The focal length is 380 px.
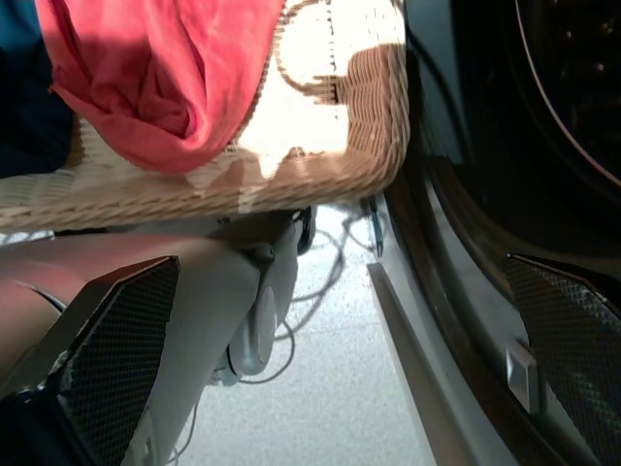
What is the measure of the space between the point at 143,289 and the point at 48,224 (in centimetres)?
15.4

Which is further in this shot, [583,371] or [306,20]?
[306,20]

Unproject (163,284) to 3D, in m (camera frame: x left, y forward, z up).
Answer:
(0.036, 0.092, -0.013)

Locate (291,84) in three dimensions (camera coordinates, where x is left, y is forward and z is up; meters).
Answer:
(0.011, 0.231, 0.089)

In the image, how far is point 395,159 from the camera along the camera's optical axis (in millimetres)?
200

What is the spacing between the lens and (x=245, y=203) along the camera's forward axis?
206 millimetres

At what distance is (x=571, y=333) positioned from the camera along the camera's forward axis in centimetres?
8.2

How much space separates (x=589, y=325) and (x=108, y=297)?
0.313 feet

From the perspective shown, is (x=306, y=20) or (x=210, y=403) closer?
(x=306, y=20)

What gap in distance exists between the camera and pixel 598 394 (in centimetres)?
7.6

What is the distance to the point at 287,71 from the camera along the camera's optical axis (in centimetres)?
22.9

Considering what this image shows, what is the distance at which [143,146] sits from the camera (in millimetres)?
195

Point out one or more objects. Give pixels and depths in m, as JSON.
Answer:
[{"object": "basket", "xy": [320, 146], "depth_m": 0.236}]

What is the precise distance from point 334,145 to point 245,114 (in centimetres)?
5.7

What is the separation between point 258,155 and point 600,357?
198 millimetres

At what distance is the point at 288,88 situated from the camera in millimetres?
231

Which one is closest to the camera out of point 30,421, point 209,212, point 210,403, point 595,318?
point 30,421

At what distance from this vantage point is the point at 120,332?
0.07m
